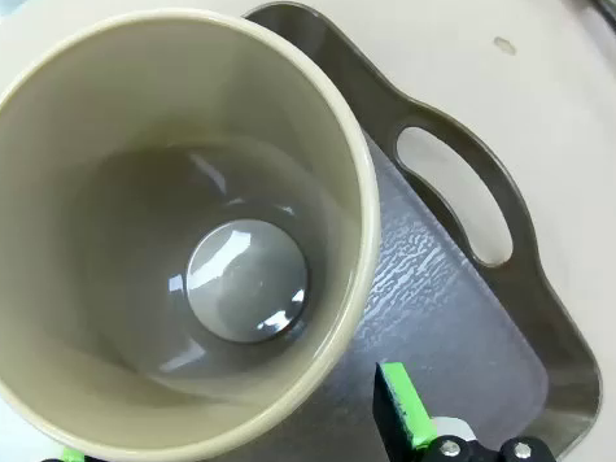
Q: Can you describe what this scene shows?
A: A large cream-colored cup or similar round container is seen from above, with a shiny round area at the bottom of its inside. Beside and beneath it is a dark grey-brown tray with a cutout handle, resting on a pale surface. Parts of a black and bright green gripper show at the bottom edge.
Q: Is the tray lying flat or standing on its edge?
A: Lying flat
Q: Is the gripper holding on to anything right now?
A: It's hard to tell, because the container hides much of the space between the gripper's visible parts.
Q: Can you tell me which is farther away, the spot at pixel (71, 165) or the spot at pixel (485, 72)?
A: The spot at pixel (485, 72).
